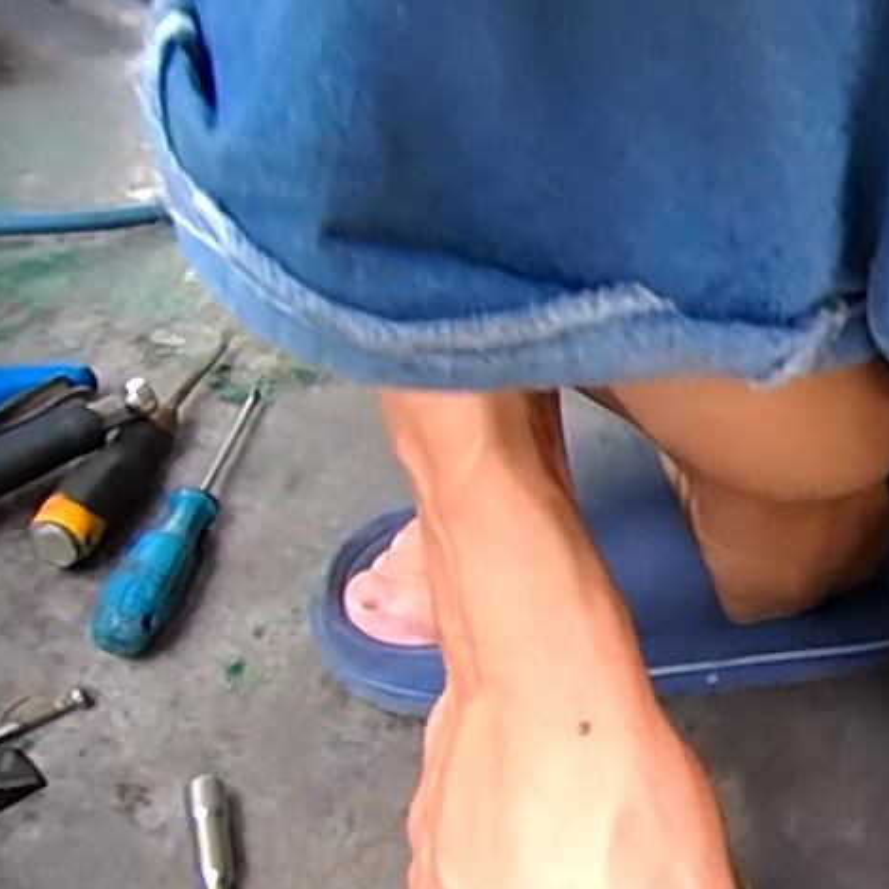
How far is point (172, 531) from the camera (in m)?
0.501
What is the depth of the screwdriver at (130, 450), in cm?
54.8
